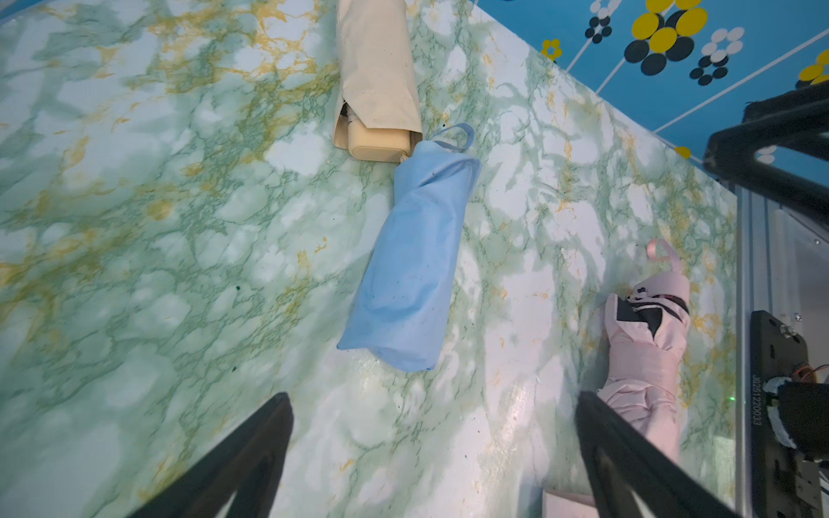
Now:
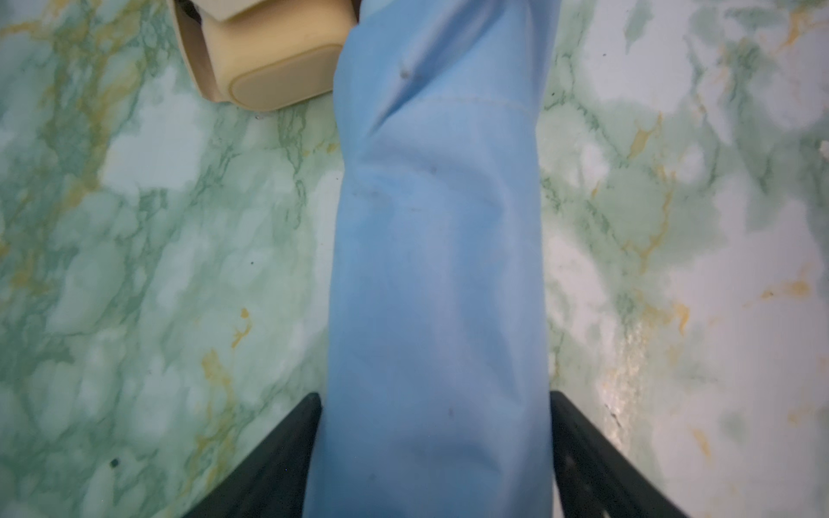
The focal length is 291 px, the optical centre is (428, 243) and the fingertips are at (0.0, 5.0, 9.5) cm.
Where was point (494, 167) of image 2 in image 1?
[450, 211]
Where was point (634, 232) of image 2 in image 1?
[494, 258]
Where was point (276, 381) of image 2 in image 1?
[332, 273]
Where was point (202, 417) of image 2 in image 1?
[291, 279]
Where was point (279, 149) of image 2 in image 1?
[358, 176]
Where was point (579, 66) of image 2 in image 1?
[487, 191]
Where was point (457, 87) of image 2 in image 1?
[447, 184]
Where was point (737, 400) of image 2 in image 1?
[517, 330]
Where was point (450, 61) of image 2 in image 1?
[446, 175]
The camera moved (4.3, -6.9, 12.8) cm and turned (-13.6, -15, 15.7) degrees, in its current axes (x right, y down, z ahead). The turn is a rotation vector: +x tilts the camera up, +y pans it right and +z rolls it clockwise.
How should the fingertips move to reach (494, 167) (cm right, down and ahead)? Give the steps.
In image 1: (450, 211)
Lens distortion: small
With the camera's turn undone = (450, 211) rotated by (13.6, 15, -15.7) degrees = (512, 118)
Disparity in y = 118 − 167 = -49 px
Pixels from centre = 118 − 243 = -125 px
Depth = (focal length × move down − pixels from centre × move ahead) ÷ disparity = (291 × (-6.9) − (-125) × 12.8) ÷ (-49) = (-2007.9 − (-1600)) ÷ (-49) = -407.9 ÷ (-49) = 8.3 cm
Right of the camera ≈ 1.9 cm
Down from the camera ≈ -2.0 cm
From the fingertips = (right, down, depth) − fingertips = (1.9, -2.0, 8.3) − (0.0, 5.0, 9.5) = (1.9, -7.0, -1.2) cm
Between the fingers? no
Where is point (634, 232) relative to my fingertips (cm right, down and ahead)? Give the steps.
In image 1: (494, 258)
Lens distortion: small
With the camera's turn undone = (494, 258) rotated by (13.6, 15, -15.7) degrees = (575, 154)
Disparity in y = 154 − 232 = -78 px
Pixels from centre = 154 − 243 = -89 px
Depth = (focal length × move down − pixels from centre × move ahead) ÷ disparity = (291 × (-6.9) − (-89) × 12.8) ÷ (-78) = (-2007.9 − (-1139.2)) ÷ (-78) = -868.7 ÷ (-78) = 11.1 cm
Right of the camera = (x − centre x) × depth ÷ focal length = (634 − 428) × 11.1 ÷ 291 = 7.9 cm
Down from the camera = (y − centre y) × depth ÷ focal length = (232 − 243) × 11.1 ÷ 291 = -0.4 cm
From the fingertips = (right, down, depth) − fingertips = (7.9, -0.4, 11.1) − (0.0, 5.0, 9.5) = (7.9, -5.4, 1.6) cm
Between the fingers? no
